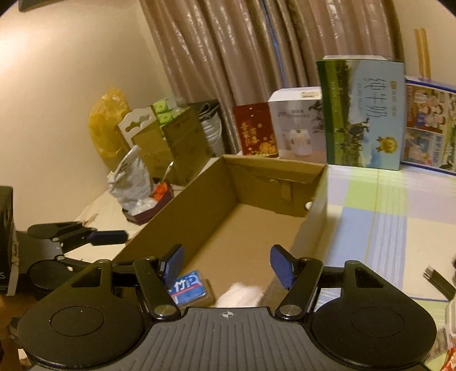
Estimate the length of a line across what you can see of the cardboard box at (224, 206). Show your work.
Real size ≈ 25.5 cm
Opposite edges: (213, 290), (231, 155)
Size in pixels = √((231 − 213)² + (290 − 155)²) = 136 px
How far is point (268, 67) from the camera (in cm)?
124.1
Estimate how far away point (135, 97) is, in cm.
156.0
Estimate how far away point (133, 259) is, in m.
0.296
